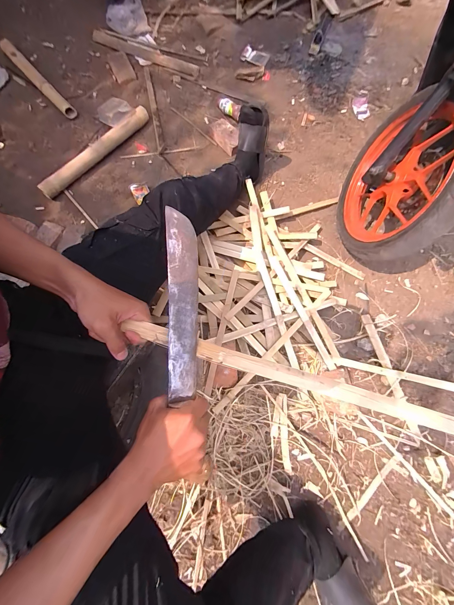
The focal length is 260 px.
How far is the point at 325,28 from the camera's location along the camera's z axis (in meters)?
1.356

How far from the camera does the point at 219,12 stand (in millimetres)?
1353

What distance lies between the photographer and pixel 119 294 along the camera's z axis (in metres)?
0.366

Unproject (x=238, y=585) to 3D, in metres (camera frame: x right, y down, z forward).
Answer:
(0.021, 0.517, 0.473)

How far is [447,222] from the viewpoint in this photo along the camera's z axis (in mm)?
604

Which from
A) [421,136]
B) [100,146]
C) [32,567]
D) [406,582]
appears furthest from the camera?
[100,146]

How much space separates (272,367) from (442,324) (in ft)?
2.802

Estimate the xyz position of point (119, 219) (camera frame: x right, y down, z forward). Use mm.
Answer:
(-232, -179, 557)

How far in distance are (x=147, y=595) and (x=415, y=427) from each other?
2.601 ft

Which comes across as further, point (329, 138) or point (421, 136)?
point (329, 138)

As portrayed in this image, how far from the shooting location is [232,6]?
4.506 ft

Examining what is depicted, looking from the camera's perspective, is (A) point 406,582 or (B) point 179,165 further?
(B) point 179,165

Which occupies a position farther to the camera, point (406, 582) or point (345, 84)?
point (345, 84)

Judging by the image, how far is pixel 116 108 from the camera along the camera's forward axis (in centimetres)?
109.9

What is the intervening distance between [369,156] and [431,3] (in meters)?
1.471

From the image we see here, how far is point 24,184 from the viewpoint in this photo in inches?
42.10

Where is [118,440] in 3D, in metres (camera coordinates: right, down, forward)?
(-0.211, 0.268, 0.502)

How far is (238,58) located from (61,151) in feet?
3.088

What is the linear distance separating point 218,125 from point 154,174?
1.142ft

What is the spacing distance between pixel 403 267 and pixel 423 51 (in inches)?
47.33

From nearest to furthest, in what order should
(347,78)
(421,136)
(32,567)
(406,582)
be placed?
(32,567) < (406,582) < (421,136) < (347,78)

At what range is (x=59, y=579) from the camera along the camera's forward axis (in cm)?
27.1

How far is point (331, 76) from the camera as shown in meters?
1.201
